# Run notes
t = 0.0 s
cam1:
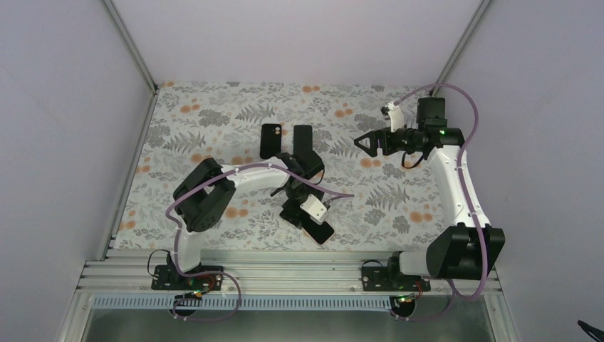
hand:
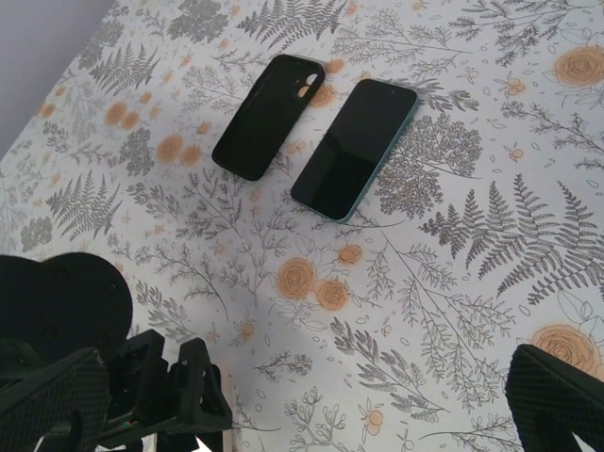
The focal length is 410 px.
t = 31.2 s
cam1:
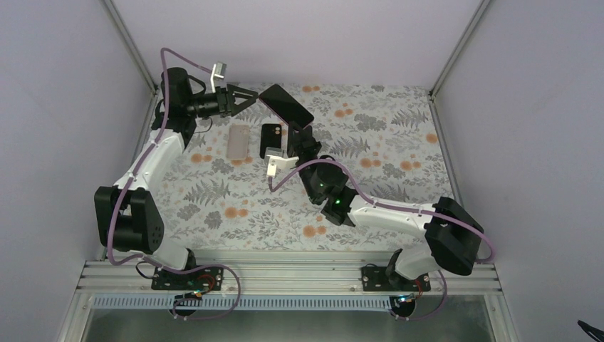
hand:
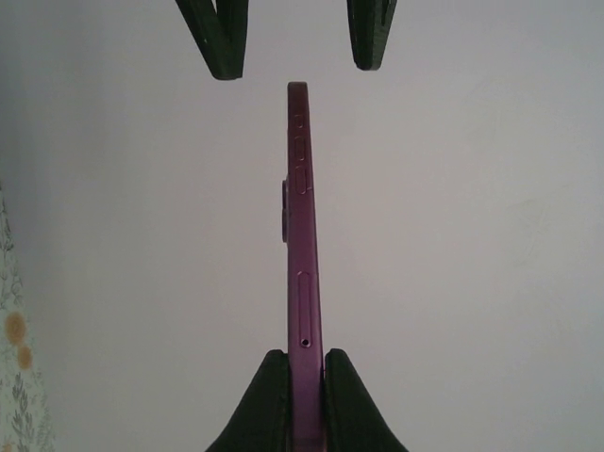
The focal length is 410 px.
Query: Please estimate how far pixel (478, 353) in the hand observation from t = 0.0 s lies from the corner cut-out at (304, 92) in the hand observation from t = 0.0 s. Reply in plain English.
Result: The distance is about 31.7 cm.
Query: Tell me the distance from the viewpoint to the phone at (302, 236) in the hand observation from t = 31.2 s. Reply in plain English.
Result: The camera is 10.7 cm from the phone at (302, 236) in the hand observation from t = 31.2 s.
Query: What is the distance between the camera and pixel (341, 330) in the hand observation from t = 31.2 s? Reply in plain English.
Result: It's roughly 57.0 cm from the lens.
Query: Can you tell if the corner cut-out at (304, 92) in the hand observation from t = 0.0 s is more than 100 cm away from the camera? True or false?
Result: false
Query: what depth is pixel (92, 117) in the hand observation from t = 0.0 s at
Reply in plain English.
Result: Approximately 61.5 cm.
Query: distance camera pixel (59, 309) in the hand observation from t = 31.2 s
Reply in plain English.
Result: I'd estimate 53.6 cm.
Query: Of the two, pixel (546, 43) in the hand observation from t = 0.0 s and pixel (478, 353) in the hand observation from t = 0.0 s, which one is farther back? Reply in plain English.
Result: Pixel (546, 43) in the hand observation from t = 0.0 s is deeper.
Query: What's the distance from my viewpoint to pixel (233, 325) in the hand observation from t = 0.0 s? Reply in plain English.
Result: Maybe 38.6 cm.
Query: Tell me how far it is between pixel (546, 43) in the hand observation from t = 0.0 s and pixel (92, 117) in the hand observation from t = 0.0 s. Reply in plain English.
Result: About 59.5 cm.
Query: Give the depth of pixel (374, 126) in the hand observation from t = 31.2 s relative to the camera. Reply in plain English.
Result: That's 55.4 cm.
